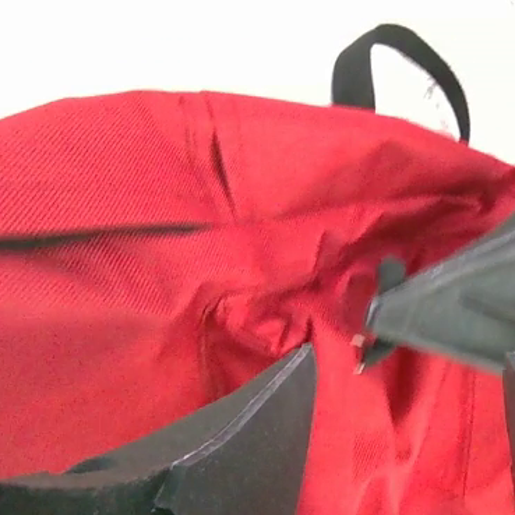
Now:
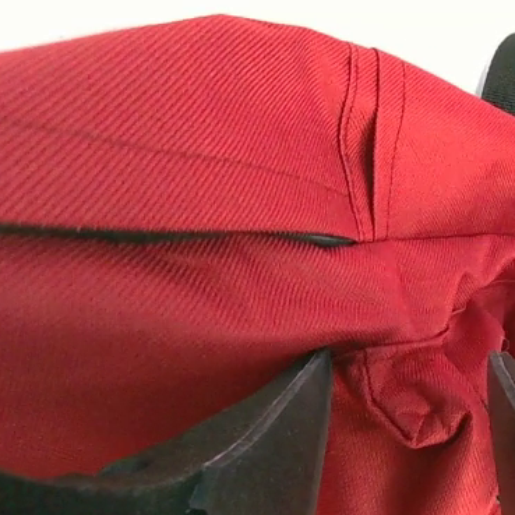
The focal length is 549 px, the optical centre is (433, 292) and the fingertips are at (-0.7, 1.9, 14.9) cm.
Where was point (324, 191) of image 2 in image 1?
[183, 194]
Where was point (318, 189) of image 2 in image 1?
[178, 193]
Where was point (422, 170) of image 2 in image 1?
[271, 166]
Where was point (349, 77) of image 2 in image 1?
[186, 114]
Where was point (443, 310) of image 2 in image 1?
[307, 261]
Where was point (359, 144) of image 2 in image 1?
[208, 157]
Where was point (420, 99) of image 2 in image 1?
[255, 116]
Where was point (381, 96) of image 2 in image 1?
[218, 122]
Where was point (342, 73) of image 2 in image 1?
[179, 112]
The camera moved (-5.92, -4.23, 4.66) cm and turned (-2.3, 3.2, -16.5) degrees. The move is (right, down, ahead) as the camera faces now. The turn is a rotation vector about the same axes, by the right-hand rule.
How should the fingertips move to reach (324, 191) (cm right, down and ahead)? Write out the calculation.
In image 1: (183, 194)
Lens distortion: small
Without the rotation = (183, 194) rotated by (2.3, -3.2, 16.5) degrees = (186, 94)
Disparity in x = 186 - 324 = -138 px
Pixels from centre = 186 - 433 = -247 px
Depth = (focal length * move right - pixels from centre * move ahead) / disparity = (549 * (-5.92) - (-247) * 4.66) / (-138) = (-3250.08 - (-1151.02)) / (-138) = -2099.06 / (-138) = 15.2 cm
Right of the camera = (x - centre x) * depth / focal length = (324 - 433) * 15.2 / 549 = -3.0 cm
Down from the camera = (y - centre y) * depth / focal length = (191 - 292) * 15.2 / 549 = -2.8 cm
Offset = (right, down, depth) - fingertips = (-3.0, -2.8, 15.2) - (-0.7, 1.9, 14.9) = (-2.3, -4.7, 0.3) cm
Would the fingertips close on that exact spot? no
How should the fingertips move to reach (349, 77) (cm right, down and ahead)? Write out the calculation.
In image 1: (186, 114)
Lens distortion: small
Without the rotation = (186, 114) rotated by (2.3, -3.2, 16.5) degrees = (211, 14)
Disparity in x = 211 - 349 = -138 px
Pixels from centre = 211 - 433 = -222 px
Depth = (focal length * move right - pixels from centre * move ahead) / disparity = (549 * (-5.92) - (-222) * 4.66) / (-138) = (-3250.08 - (-1034.52)) / (-138) = -2215.56 / (-138) = 16.1 cm
Right of the camera = (x - centre x) * depth / focal length = (349 - 433) * 16.1 / 549 = -2.5 cm
Down from the camera = (y - centre y) * depth / focal length = (77 - 292) * 16.1 / 549 = -6.3 cm
Offset = (right, down, depth) - fingertips = (-2.5, -6.3, 16.1) - (-0.7, 1.9, 14.9) = (-1.8, -8.2, 1.2) cm
Would the fingertips close on that exact spot? no
